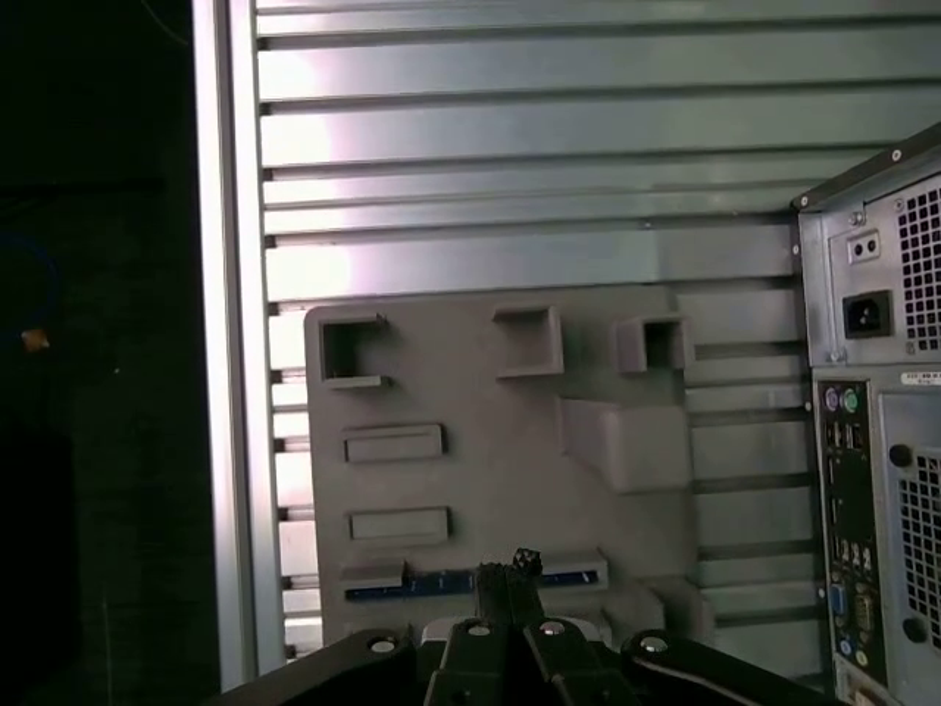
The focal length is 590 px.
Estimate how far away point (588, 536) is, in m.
0.33
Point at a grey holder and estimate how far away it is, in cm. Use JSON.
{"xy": [635, 444], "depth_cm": 19.7}
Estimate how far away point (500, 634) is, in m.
0.12
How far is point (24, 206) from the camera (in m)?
1.15
